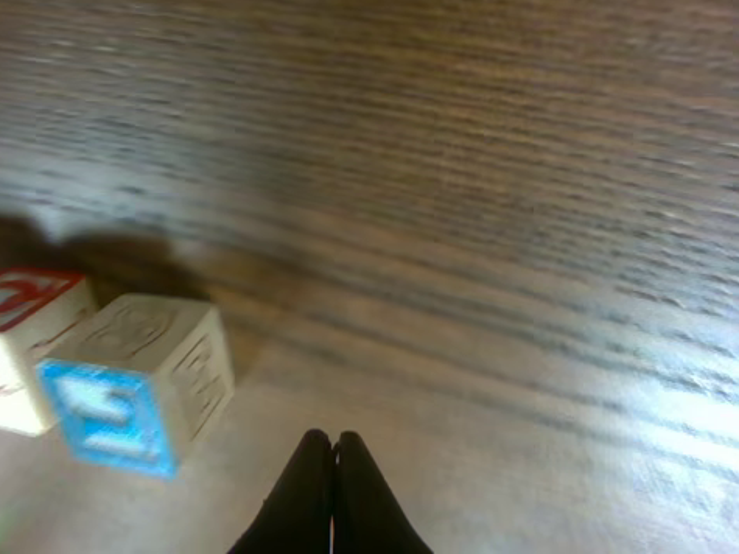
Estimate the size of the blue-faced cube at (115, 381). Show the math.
True span ≈ 4.7 cm
Edge pixels: (40, 373), (232, 394)
Span in the image = √((232 - 40)² + (394 - 373)²) = 193 px
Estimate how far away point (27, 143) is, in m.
0.122
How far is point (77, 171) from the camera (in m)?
0.122
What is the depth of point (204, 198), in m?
0.115
